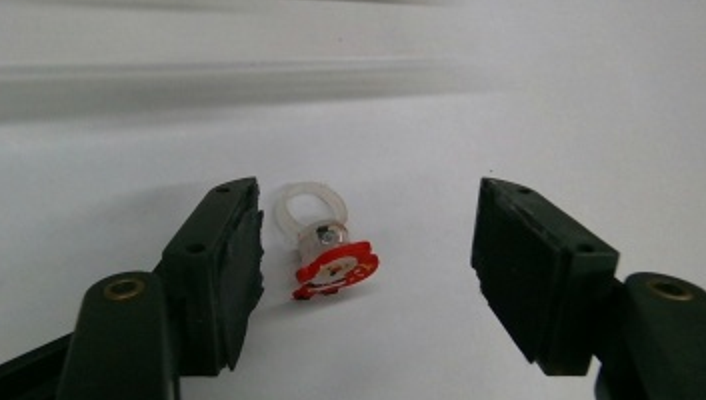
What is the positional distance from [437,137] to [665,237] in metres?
0.135

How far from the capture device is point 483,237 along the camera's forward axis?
10.2 centimetres

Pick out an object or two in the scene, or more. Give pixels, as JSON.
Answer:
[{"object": "small clear plastic ring", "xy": [315, 211]}]

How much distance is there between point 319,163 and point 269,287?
0.043 m

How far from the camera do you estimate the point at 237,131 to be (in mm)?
132

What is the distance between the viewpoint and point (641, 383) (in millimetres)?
64

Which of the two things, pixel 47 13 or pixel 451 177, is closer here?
pixel 47 13

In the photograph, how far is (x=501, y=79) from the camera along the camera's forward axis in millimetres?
193

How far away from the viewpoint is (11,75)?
0.109 metres

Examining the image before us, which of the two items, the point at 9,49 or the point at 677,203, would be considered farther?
the point at 677,203

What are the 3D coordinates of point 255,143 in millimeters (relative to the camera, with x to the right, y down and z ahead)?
(-30, -18, 134)

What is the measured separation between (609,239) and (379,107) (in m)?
0.121

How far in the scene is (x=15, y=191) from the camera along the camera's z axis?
10.2 centimetres

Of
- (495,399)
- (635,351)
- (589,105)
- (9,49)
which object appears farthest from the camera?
(589,105)

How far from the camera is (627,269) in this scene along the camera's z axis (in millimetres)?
194

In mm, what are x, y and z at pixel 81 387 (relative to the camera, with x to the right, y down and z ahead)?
(-32, 22, 49)

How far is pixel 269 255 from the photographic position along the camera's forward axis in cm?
12.5

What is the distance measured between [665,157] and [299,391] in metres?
0.228
